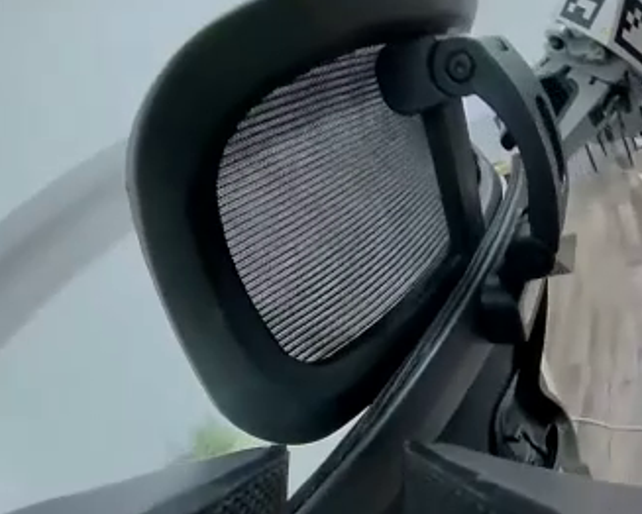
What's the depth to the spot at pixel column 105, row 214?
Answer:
About 71.5 centimeters
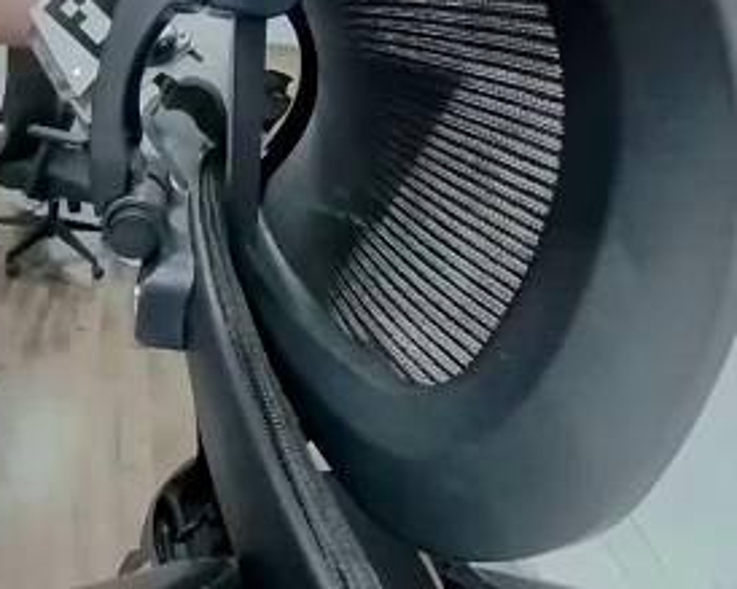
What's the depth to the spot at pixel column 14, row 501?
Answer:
About 73.0 centimeters
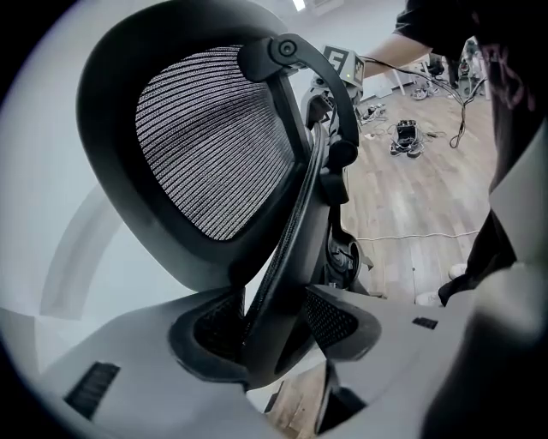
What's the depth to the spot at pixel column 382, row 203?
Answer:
About 100.2 centimeters
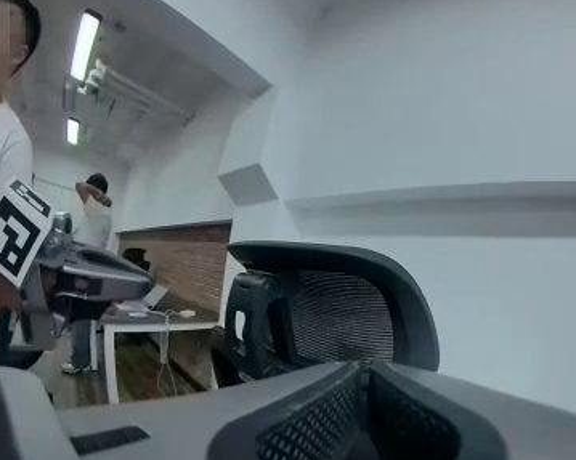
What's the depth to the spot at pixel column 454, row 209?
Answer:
About 82.0 centimeters
